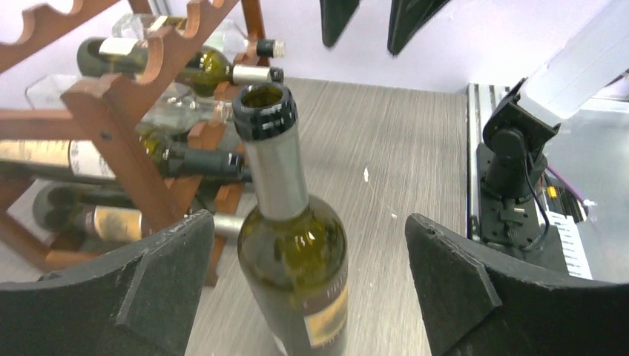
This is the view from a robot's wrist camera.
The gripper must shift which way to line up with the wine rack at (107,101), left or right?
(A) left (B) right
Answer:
A
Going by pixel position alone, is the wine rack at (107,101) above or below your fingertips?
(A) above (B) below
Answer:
A
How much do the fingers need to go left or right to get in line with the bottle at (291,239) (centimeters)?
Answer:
1.1 centimeters left
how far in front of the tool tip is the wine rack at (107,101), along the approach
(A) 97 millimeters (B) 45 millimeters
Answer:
A
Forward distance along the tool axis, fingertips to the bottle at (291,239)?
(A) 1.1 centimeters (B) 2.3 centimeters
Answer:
A
